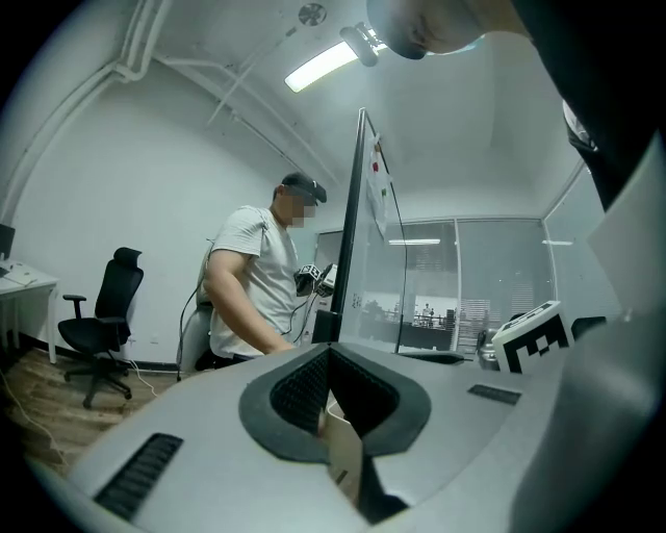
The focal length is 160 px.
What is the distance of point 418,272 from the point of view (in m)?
1.798

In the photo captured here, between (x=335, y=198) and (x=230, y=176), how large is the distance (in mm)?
1777

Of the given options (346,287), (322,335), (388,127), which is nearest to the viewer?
(322,335)

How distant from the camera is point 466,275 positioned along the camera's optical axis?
148.4 cm

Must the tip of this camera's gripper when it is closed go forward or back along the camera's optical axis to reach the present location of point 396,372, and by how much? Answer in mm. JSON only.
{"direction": "back", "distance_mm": 50}

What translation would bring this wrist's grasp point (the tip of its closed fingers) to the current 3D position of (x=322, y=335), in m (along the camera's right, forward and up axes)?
(-0.019, 0.083, -0.037)

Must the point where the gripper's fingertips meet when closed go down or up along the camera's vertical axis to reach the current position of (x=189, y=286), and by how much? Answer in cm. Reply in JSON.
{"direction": "down", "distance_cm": 15.7}

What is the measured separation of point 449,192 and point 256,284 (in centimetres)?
248.6

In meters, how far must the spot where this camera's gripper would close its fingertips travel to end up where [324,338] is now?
0.092

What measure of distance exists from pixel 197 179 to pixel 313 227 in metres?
1.896

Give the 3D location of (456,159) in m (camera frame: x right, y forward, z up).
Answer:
(1.886, 1.705, 1.603)

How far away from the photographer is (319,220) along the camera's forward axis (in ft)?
9.224

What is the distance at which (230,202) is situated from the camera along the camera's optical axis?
1637 mm

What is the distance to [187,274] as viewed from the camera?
1.280 meters

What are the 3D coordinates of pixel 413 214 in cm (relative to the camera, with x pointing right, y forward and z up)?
(113.8, 194.6, 70.7)

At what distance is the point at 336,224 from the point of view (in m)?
2.588

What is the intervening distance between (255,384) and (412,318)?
203.6cm

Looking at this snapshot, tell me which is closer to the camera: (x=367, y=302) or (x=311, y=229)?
(x=367, y=302)

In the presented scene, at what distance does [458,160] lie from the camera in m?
1.685

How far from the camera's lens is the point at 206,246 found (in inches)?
56.71

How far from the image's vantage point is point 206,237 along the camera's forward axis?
1.437 m

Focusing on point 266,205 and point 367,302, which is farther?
point 266,205

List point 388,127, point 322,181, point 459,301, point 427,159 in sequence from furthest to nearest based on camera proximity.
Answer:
1. point 322,181
2. point 427,159
3. point 388,127
4. point 459,301

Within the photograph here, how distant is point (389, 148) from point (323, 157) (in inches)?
44.21

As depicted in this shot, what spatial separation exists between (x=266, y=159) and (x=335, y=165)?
1.201 m

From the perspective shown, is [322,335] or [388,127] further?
[388,127]

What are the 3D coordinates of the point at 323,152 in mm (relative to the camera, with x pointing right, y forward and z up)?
(-124, 2302, 1923)
